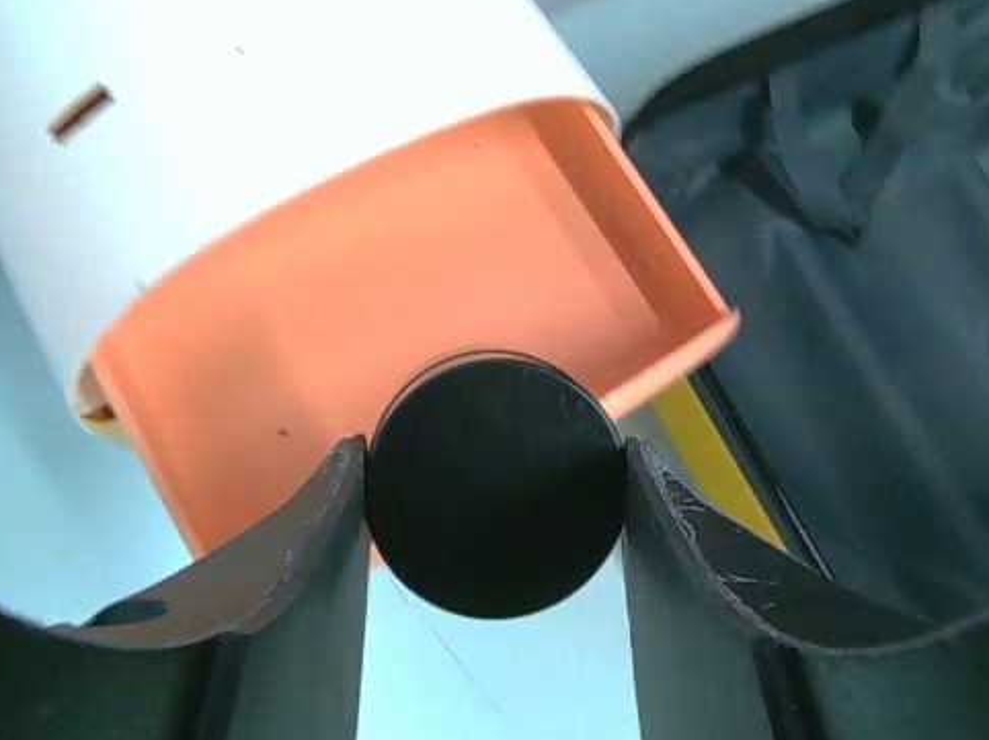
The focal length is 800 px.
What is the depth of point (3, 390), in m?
0.43
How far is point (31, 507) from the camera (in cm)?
42.2
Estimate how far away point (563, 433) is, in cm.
13.5
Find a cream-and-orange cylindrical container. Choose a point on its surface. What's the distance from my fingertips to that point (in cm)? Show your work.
Where the fingertips would meet: pixel (503, 454), depth: about 14.9 cm
Cream-and-orange cylindrical container: pixel (263, 107), depth: about 22.2 cm
Ahead = object depth - fingertip depth = 22.2 - 14.9 = 7.3 cm
Right of the fingertips: about -6.8 cm
Down from the fingertips: about -8.8 cm
Total distance = sqrt(ahead^2 + right^2 + down^2) = sqrt(7.3^2 + (-6.8)^2 + (-8.8)^2) = 13.3 cm
